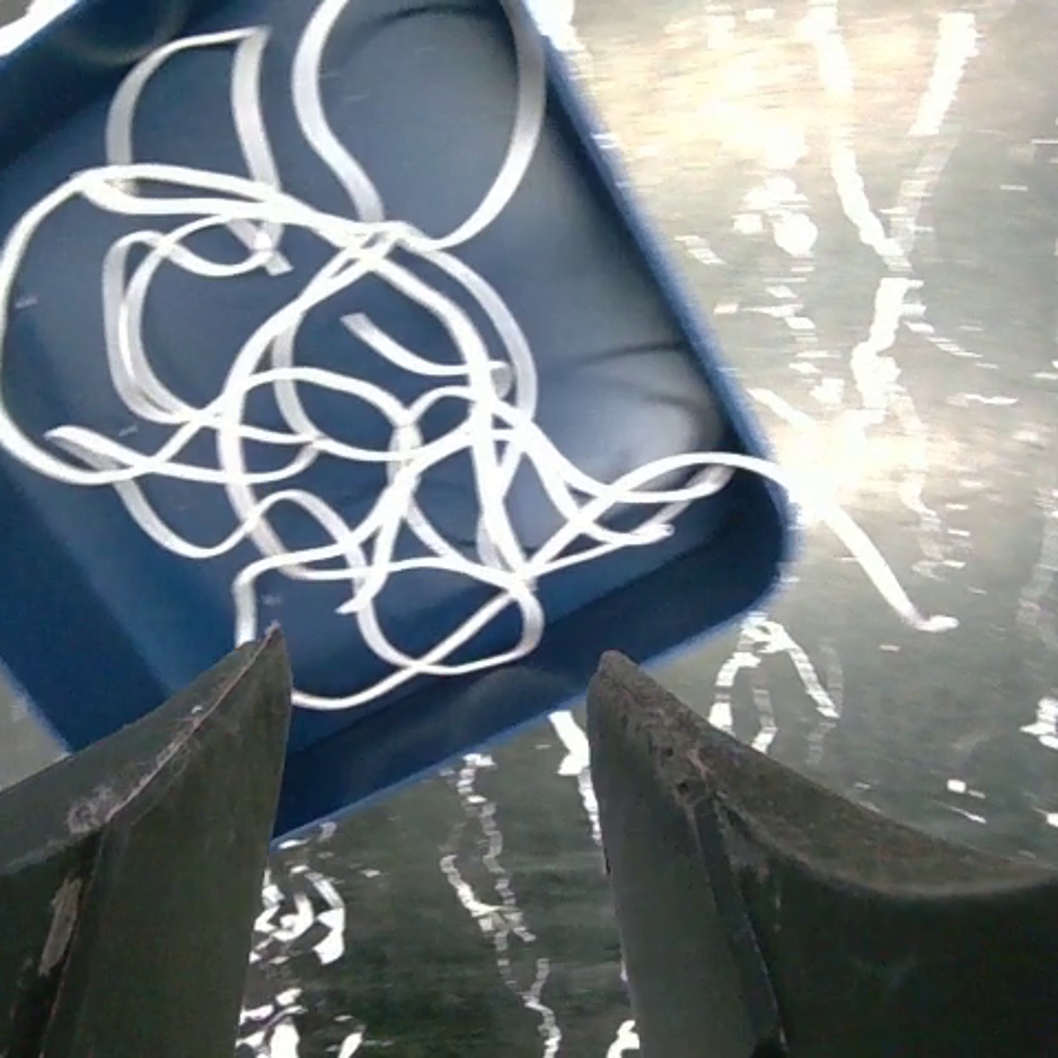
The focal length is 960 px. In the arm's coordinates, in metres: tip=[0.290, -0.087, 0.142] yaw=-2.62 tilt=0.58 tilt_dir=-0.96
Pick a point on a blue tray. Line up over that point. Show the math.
Blue tray: pixel (95, 611)
Going straight down, the gripper lands at: (460, 470)
Offset right in the image ≈ -0.107 m
Offset up in the image ≈ -0.044 m
Image right, in the arm's axes = (cos(yaw), sin(yaw)) = (cos(-2.62), sin(-2.62)) = (-0.867, -0.498)
Image up, in the arm's axes = (-sin(yaw), cos(yaw)) = (0.498, -0.867)
Move = offset right * image right + offset up * image up = -0.107 * (-0.867, -0.498) + (-0.044) * (0.498, -0.867) = (0.071, 0.091) m
New position = tip + move = (0.290, -0.087) + (0.071, 0.091) = (0.361, 0.004) m
Length of the move = sqrt(0.071^2 + 0.091^2) = 0.115 m
Lined up to begin with (within 0.02 m)? 0.115 >= 0.02, so no
